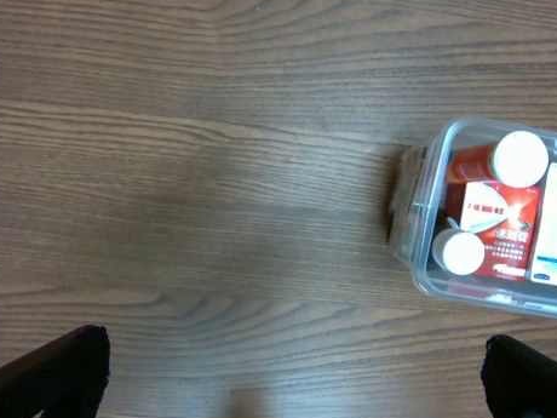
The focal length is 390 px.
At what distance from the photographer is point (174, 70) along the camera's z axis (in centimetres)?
35.3

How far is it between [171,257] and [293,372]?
161mm

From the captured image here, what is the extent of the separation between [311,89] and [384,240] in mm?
158

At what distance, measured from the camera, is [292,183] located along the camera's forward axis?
1.199ft

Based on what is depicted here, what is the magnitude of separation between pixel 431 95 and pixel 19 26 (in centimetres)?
37.1

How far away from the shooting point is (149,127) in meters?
0.36

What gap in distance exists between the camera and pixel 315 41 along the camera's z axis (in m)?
0.36

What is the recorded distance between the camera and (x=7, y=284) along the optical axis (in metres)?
0.36

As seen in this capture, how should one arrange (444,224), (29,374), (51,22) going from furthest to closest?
(51,22) → (444,224) → (29,374)

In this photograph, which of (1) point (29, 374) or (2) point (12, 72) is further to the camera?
(2) point (12, 72)

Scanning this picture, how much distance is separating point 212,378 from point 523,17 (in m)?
0.46

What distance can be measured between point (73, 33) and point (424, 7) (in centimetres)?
31.6

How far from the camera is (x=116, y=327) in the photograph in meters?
0.37

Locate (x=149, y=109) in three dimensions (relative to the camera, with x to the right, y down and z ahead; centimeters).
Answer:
(-11.4, -8.8, 35.5)

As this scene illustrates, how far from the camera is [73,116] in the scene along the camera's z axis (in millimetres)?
352

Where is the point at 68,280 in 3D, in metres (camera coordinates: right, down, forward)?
(-0.190, 0.065, 0.363)

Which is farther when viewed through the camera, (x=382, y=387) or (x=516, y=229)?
(x=382, y=387)

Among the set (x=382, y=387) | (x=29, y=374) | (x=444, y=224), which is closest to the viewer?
(x=29, y=374)

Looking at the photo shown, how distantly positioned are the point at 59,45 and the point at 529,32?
43.3 centimetres

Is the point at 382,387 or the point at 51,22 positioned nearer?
the point at 51,22

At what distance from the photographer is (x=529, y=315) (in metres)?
0.39

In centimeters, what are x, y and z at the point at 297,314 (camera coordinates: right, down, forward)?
(1.8, 10.1, 37.5)

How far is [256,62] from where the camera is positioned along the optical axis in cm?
35.6
